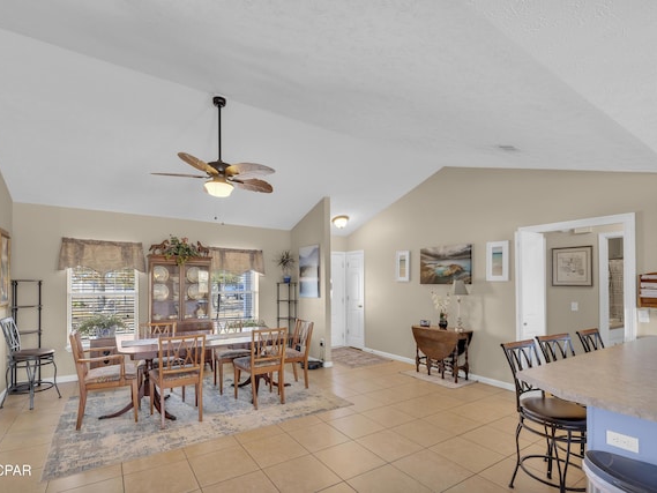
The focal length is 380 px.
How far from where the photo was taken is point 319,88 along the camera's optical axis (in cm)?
233

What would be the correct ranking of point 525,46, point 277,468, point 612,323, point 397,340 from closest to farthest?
1. point 525,46
2. point 277,468
3. point 612,323
4. point 397,340

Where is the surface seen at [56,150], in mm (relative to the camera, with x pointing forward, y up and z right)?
(3859, 1007, -2865)

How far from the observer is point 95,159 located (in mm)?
4104

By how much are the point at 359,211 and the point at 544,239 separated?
2786mm

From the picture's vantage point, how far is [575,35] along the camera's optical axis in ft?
4.33

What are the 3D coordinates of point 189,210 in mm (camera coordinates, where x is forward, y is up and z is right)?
(5577, 537, -2084)

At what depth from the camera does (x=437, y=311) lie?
17.9 ft

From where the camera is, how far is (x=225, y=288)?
619 centimetres

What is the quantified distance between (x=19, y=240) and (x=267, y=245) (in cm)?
345

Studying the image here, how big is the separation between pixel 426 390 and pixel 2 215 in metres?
5.29

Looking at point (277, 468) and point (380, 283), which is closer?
point (277, 468)

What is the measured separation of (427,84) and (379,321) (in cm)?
500

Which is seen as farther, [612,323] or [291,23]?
[612,323]

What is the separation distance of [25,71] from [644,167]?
497cm

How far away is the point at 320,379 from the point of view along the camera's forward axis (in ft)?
16.5

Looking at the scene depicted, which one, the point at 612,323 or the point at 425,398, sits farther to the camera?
the point at 612,323

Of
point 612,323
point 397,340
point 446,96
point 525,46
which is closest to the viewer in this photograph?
point 525,46

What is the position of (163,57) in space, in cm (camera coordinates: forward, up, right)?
(230, 117, -102)

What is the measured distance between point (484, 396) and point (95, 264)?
5203mm

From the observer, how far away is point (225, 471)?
8.68 feet

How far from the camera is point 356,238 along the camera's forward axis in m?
7.11

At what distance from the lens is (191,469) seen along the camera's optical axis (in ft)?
8.76
